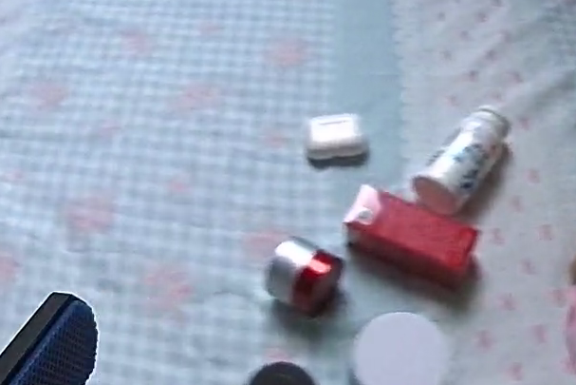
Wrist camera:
[request] Of two statements, 'the red carton at pixel [413, 236] is left of the centre' and 'the red carton at pixel [413, 236] is right of the centre', which is false, the second or the first?
[reply] the first
[request] Sorting detections by x ascending, would the white-lidded tub at pixel [401, 374] come after or before an object sitting exactly at the image centre?
[reply] after
